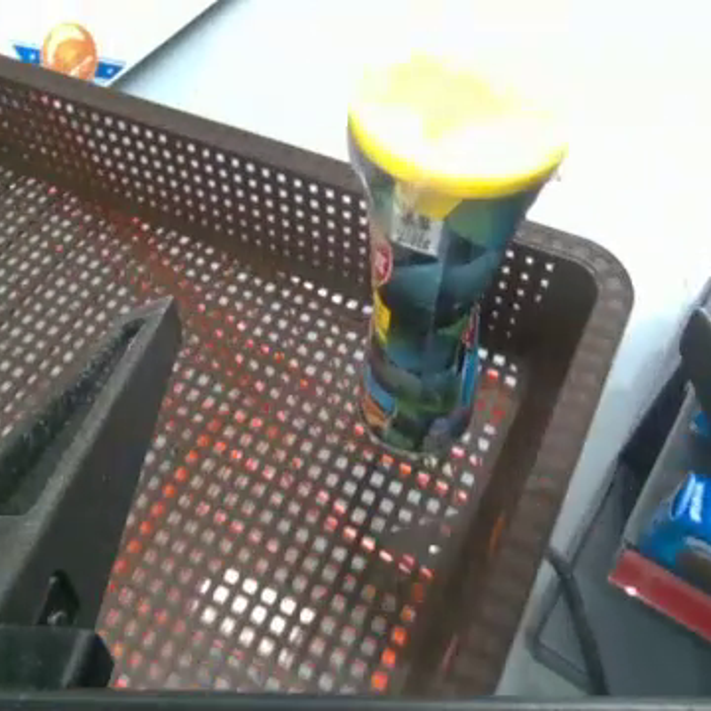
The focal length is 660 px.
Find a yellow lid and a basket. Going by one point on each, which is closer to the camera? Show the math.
Yellow lid: at (465, 139), depth ~ 20.1 cm
Basket: at (8, 204), depth ~ 47.4 cm
Compare the depths: 20.1 < 47.4
Closer to the camera: yellow lid
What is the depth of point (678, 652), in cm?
91.3
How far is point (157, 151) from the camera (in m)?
0.418
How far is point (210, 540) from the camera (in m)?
0.347
